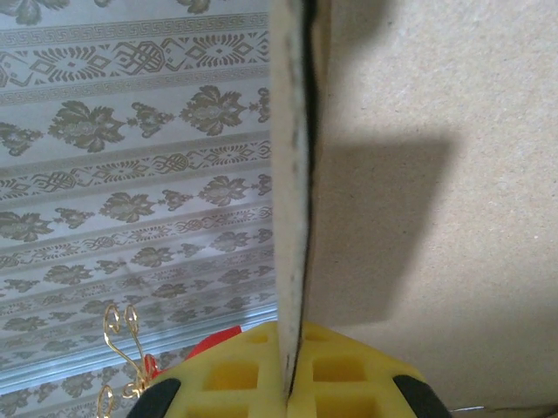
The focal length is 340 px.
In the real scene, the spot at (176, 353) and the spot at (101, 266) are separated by 38.0cm, point to point.
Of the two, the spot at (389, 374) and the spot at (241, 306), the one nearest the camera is the spot at (389, 374).
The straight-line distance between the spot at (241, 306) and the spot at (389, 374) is 83.4cm.
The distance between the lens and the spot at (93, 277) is 58.3cm.
